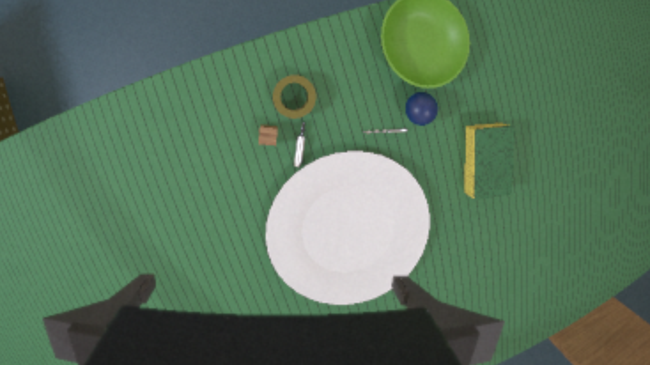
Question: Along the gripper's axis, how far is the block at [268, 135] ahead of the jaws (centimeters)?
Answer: 29

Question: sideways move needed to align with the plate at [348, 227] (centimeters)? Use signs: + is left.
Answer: -9

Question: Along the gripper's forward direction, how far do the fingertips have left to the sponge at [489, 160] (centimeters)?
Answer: 27

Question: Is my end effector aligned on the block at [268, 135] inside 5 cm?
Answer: Yes.

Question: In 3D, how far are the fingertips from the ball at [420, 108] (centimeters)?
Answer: 32

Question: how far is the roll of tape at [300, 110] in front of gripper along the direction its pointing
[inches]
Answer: 11

